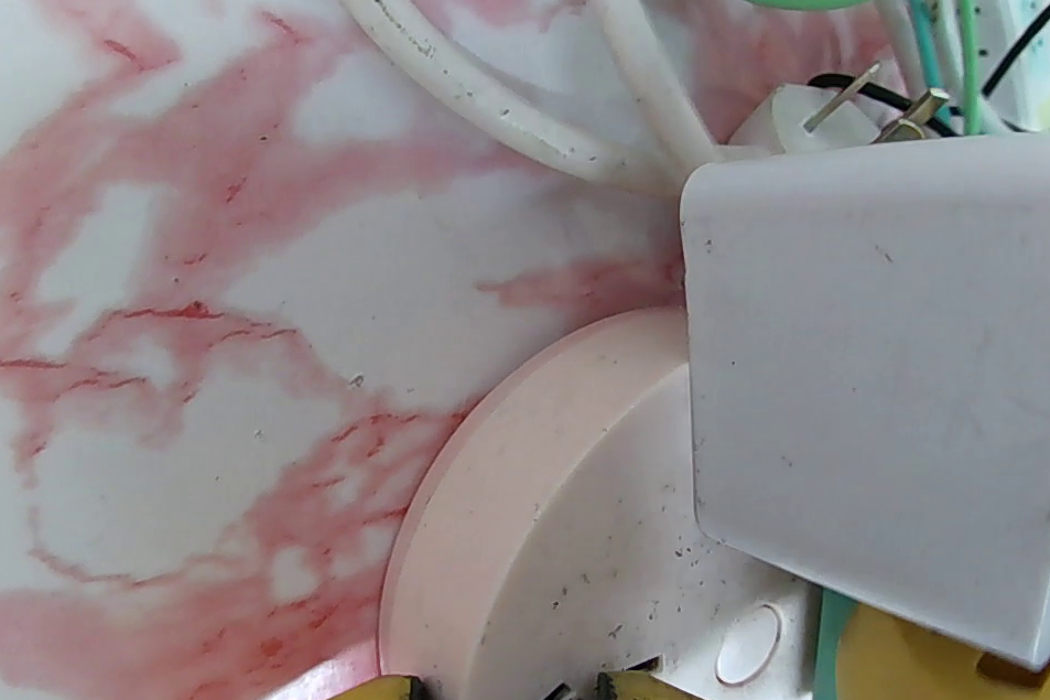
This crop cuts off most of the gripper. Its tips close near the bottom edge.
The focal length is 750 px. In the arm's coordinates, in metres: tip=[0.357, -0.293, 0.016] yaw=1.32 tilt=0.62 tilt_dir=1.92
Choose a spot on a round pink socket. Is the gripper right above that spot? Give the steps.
Round pink socket: pixel (569, 520)
Going straight down, the gripper lands at: (461, 681)
Error right in the image ≈ 0.010 m
Error up in the image ≈ 0.025 m
Image right, in the arm's axes = (cos(yaw), sin(yaw)) = (cos(1.32), sin(1.32)) = (0.248, 0.969)
Image up, in the arm's axes = (-sin(yaw), cos(yaw)) = (-0.969, 0.248)
Move = error right × image right + error up × image up = 0.010 × (0.248, 0.969) + 0.025 × (-0.969, 0.248) = (-0.022, 0.016) m
New position = tip + move = (0.357, -0.293) + (-0.022, 0.016) = (0.335, -0.277) m
Distance to move = √((-0.022)² + 0.016²) = 0.027 m
Lined up (within 0.02 m)? 0.027 ≥ 0.02, so no
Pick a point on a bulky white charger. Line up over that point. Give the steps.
Bulky white charger: pixel (875, 388)
Going straight down, the gripper lands at: (461, 681)
Error right in the image ≈ 0.019 m
Error up in the image ≈ 0.045 m
Image right, in the arm's axes = (cos(yaw), sin(yaw)) = (cos(1.32), sin(1.32)) = (0.248, 0.969)
Image up, in the arm's axes = (-sin(yaw), cos(yaw)) = (-0.969, 0.248)
Move = error right × image right + error up × image up = 0.019 × (0.248, 0.969) + 0.045 × (-0.969, 0.248) = (-0.039, 0.030) m
New position = tip + move = (0.357, -0.293) + (-0.039, 0.030) = (0.318, -0.263) m
Distance to move = √((-0.039)² + 0.030²) = 0.049 m
Lined up to begin with (within 0.02 m)? 0.049 ≥ 0.02, so no
